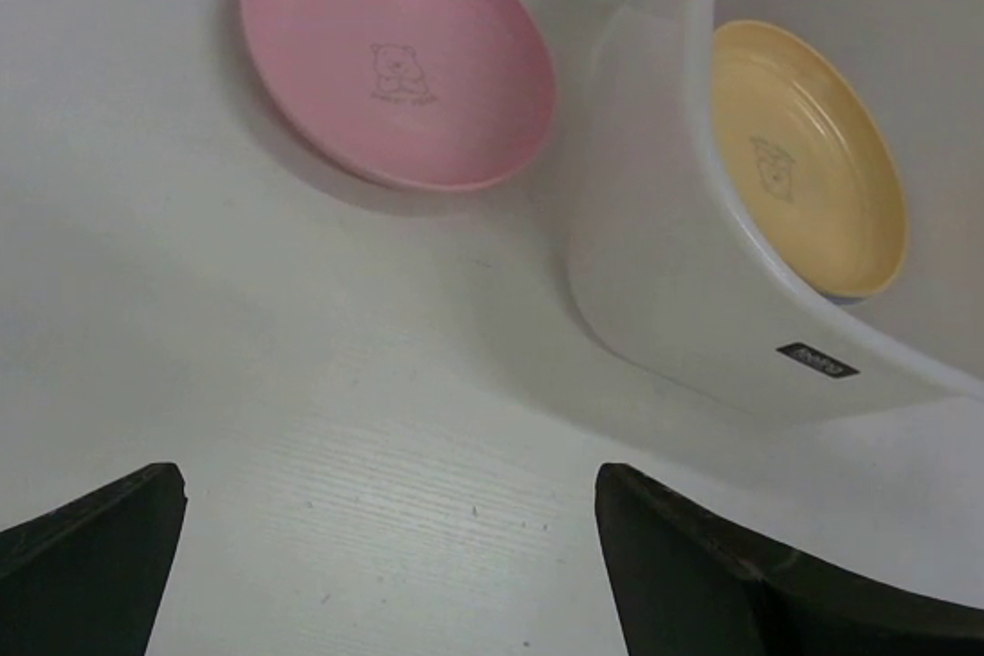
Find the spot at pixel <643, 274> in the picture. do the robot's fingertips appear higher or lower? lower
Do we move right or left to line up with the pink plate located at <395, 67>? left
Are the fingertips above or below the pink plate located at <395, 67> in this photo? below
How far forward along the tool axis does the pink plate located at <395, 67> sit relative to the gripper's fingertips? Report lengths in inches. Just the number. 13.7
